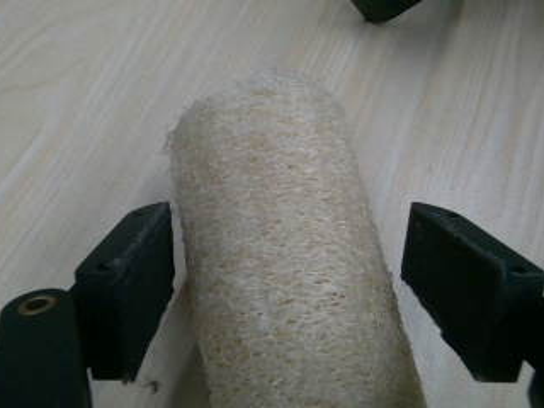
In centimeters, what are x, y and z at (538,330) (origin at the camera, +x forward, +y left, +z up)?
(6.7, -4.7, -2.2)

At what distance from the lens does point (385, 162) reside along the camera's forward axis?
13.8 centimetres

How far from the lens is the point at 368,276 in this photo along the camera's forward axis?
3.00 inches

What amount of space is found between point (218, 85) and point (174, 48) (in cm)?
2.6

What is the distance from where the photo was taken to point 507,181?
13.9 centimetres

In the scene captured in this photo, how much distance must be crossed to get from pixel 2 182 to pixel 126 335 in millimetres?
94

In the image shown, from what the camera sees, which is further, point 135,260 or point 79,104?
point 79,104

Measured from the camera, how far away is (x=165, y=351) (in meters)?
0.11

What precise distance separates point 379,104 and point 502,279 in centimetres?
9.6

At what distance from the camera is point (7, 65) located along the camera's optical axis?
14.0cm

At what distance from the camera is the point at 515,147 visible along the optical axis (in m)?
0.14

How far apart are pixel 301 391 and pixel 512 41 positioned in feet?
0.57

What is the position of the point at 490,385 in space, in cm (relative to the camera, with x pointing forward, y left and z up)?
(11.3, -6.6, -5.5)

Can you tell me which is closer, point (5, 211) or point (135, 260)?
point (135, 260)

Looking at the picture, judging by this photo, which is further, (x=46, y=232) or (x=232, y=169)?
(x=46, y=232)

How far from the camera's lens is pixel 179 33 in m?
0.15

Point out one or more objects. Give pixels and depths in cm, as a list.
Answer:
- loofah roll [283, 255]: 7.2 cm

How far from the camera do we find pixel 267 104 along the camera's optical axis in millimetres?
82
